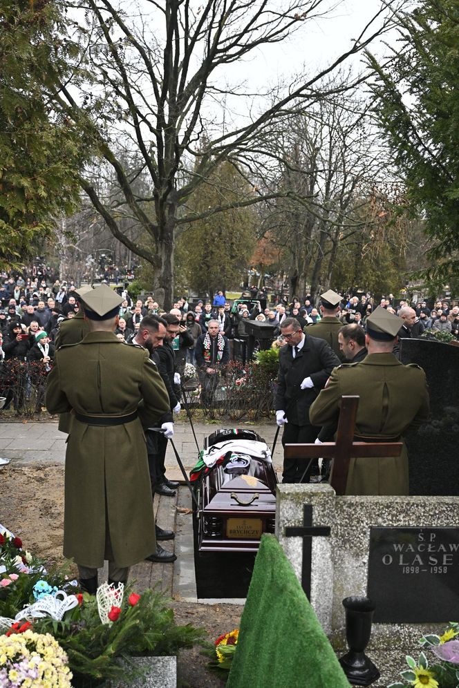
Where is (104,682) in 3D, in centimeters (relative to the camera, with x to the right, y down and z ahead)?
(-53, 144, 298)

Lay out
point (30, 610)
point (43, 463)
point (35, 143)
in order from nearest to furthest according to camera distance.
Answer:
point (30, 610), point (35, 143), point (43, 463)

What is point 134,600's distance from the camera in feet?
10.7

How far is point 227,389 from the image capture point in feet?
38.7

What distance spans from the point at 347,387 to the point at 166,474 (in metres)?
4.35

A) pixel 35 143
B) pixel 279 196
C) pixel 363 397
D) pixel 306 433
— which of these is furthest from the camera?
pixel 279 196

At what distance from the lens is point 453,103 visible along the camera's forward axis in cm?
439

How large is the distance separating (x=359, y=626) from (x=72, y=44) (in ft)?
23.7

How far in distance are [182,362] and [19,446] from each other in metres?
3.36

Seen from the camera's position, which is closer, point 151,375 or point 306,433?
point 151,375

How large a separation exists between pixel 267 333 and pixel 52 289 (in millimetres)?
36274

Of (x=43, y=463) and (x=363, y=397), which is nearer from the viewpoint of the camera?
(x=363, y=397)

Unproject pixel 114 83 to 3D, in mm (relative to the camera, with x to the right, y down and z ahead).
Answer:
(-2403, -5447, 14602)

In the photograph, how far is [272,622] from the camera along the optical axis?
8.96ft

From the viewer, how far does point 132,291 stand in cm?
3862

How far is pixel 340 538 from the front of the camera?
364 cm

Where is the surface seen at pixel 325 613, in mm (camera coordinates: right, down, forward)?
(502, 1416, 3668)

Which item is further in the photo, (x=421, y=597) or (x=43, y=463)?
(x=43, y=463)

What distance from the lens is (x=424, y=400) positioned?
15.3ft

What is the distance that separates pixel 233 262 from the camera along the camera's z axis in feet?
117

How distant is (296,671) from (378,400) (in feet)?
8.02

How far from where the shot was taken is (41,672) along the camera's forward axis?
259cm

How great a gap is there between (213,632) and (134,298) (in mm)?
34427
